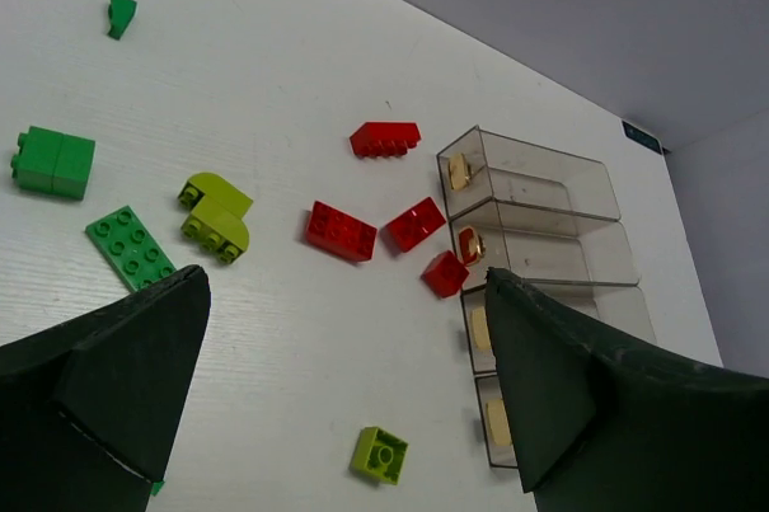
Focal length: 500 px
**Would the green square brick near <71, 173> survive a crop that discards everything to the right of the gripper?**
yes

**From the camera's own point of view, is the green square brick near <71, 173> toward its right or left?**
left

